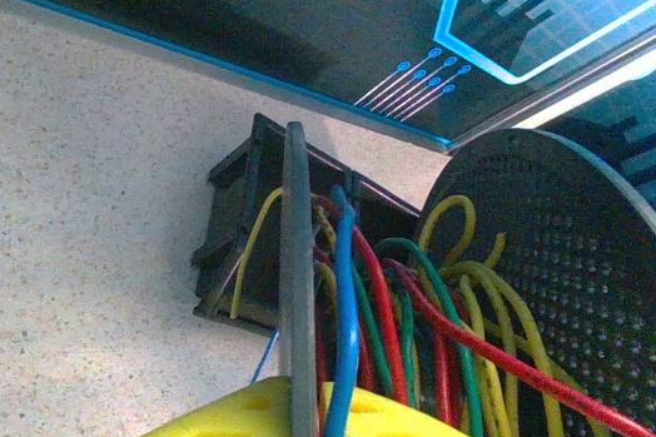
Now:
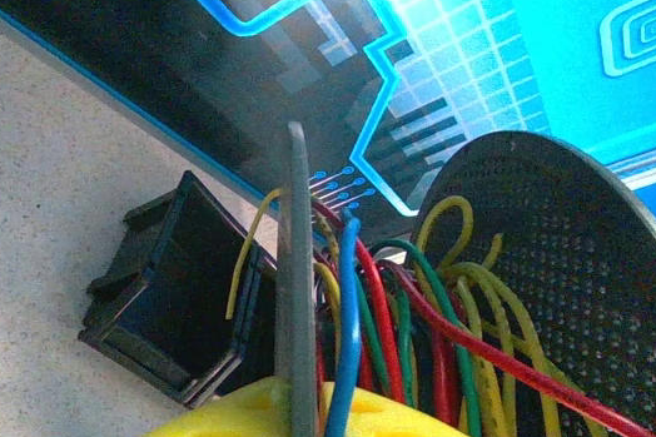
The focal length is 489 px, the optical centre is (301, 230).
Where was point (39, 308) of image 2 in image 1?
[152, 292]
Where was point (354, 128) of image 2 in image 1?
[433, 3]
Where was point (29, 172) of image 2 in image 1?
[105, 160]
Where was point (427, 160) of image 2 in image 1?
[529, 16]
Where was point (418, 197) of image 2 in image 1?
[524, 62]
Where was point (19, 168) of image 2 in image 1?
[94, 160]
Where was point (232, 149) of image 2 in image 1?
[301, 66]
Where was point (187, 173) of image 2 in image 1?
[257, 116]
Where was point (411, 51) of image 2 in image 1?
out of view
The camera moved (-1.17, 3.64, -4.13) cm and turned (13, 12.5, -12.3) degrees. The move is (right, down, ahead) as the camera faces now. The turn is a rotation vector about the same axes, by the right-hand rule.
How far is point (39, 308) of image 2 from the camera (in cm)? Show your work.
Match in image 1: (152, 292)
Lens distortion: small
Corrected for the turn = (152, 292) rotated by (-13, -12.5, 12.3) degrees = (-11, 370)
Disparity in y = 370 - 308 = 62 px
Pixels from centre = 370 - 230 = 140 px
Depth = (focal length × move down - pixels from centre × move ahead) / disparity = (489 × 3.64 - 140 × (-4.13)) / 62 = (1779.96 - (-578.2)) / 62 = 2358.16 / 62 = 38.0 cm
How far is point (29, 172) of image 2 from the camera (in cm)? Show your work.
Match in image 1: (105, 160)
Lens distortion: small
Corrected for the turn = (105, 160) rotated by (-13, -12.5, 12.3) degrees = (-17, 213)
Disparity in x = -17 - 29 = -46 px
Pixels from centre = -17 - 301 = -318 px
Depth = (focal length × move right - pixels from centre × move ahead) / disparity = (489 × (-1.17) - (-318) × (-4.13)) / (-46) = (-572.13 - 1313.34) / (-46) = -1885.47 / (-46) = 41.0 cm
